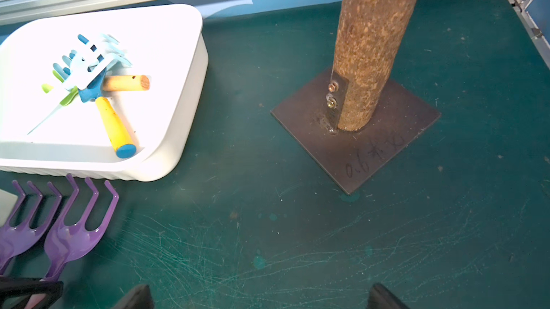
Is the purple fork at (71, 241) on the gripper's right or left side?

Left, that's it.

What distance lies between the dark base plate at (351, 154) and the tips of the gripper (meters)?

0.23 m in a straight line.

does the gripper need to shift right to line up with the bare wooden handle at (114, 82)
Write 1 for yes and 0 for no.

0

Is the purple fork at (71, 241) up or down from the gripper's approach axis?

To aim directly at the purple fork at (71, 241), the end effector must shift, in its own frame, down.

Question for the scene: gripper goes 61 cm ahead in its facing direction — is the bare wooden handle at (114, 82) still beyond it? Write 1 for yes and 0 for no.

0

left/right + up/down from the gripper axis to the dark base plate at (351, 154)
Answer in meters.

It's 0.11 m right and 0.03 m down in the gripper's frame.

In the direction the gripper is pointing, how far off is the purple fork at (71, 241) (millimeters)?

Looks like 164 mm.

